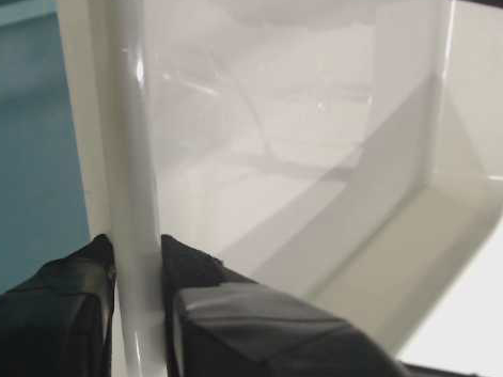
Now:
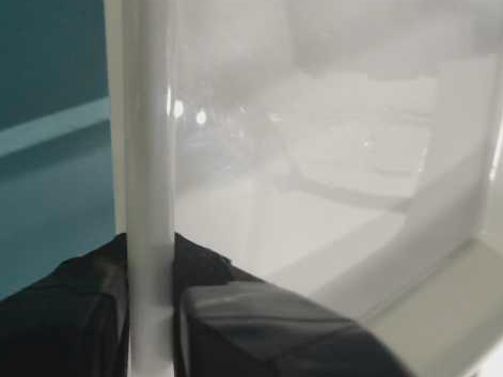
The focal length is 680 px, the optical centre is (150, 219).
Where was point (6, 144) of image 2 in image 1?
out of view
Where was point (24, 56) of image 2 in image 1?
out of view
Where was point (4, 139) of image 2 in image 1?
out of view
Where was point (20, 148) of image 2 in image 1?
out of view
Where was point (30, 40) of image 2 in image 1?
out of view
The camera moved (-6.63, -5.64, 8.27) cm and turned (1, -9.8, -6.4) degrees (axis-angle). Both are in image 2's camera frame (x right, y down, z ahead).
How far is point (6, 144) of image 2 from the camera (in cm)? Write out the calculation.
Match in image 1: out of view, so can't triangulate
Estimated depth ≈ 30.3 cm
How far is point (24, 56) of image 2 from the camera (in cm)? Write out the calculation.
Match in image 1: out of view, so can't triangulate
Estimated depth ≈ 29.2 cm
